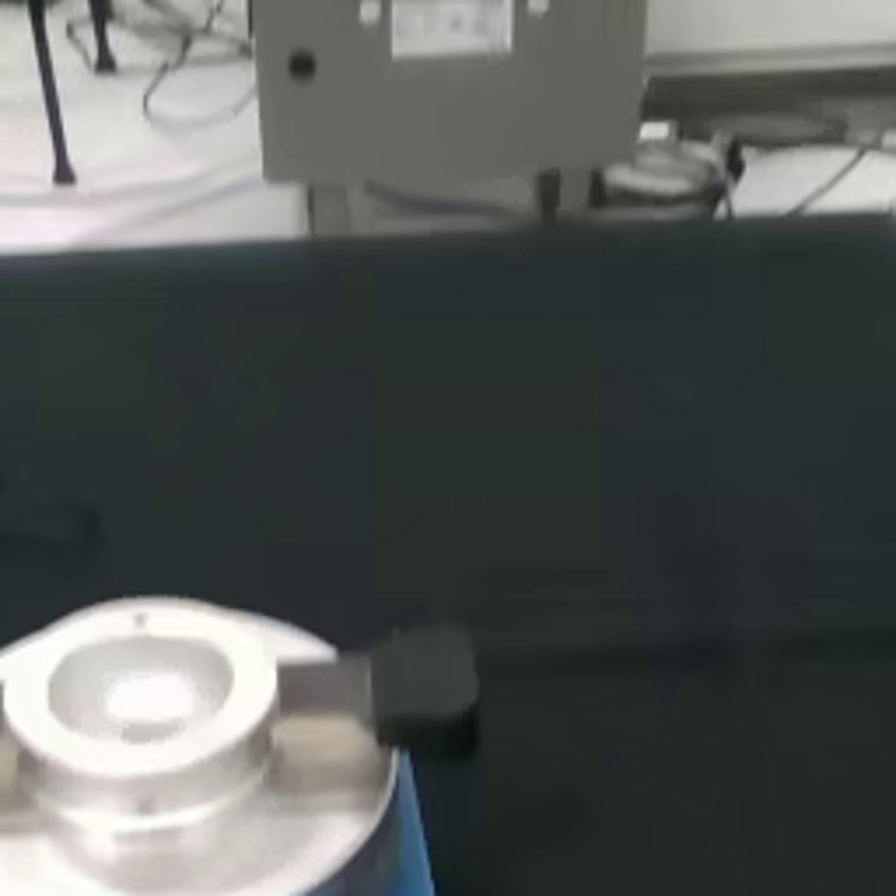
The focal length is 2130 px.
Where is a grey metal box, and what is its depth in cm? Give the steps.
Location: (449, 19)
Edge pixels: (253, 26), (642, 26)
Size in pixels = 642 − 253 = 389 px
Real size ≈ 41.4 cm
Distance = focal length × real size / size in pixels = 2130 × 41.4 / 389 = 226.7 cm
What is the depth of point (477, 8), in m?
2.274
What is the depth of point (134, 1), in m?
3.258
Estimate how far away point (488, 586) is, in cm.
83.4
